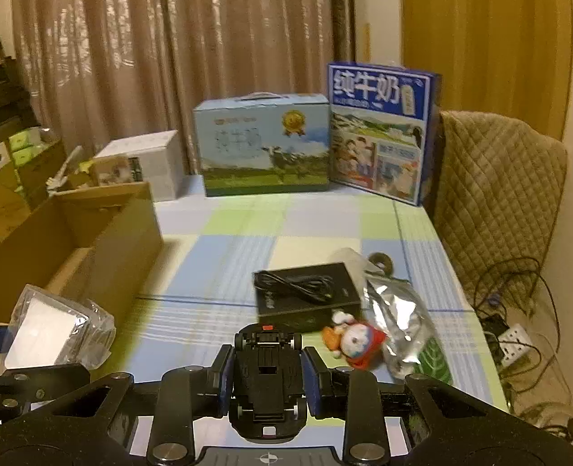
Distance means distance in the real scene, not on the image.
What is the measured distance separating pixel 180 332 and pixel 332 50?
137.0cm

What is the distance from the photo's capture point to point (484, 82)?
0.658 m

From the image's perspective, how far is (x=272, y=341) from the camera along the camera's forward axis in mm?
136

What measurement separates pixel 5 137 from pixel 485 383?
2254 mm

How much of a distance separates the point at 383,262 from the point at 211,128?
0.431 meters

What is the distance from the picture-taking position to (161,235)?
624mm

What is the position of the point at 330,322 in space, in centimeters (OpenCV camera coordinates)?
(5.5, 11.0, 40.5)

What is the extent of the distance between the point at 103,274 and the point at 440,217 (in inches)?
28.86

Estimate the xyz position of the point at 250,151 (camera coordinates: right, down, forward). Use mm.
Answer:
(-74, -173, 694)

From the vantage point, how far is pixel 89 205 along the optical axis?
54.2cm

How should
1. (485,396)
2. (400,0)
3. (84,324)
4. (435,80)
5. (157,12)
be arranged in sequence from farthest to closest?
1. (157,12)
2. (400,0)
3. (435,80)
4. (485,396)
5. (84,324)

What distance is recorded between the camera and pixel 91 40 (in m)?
1.357

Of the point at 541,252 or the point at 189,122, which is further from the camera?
the point at 189,122

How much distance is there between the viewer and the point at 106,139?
1660mm

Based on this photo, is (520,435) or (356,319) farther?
(356,319)

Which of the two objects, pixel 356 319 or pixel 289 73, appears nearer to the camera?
pixel 356 319

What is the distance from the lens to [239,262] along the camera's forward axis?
0.543 m

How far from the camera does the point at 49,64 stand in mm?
1431

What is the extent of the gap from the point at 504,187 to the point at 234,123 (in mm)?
670

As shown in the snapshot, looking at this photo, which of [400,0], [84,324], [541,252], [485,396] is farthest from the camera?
[541,252]

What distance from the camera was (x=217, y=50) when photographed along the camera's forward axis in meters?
1.413

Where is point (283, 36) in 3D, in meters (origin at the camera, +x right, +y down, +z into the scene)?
(-0.002, -0.910, 1.359)

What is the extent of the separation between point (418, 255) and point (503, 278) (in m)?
0.513
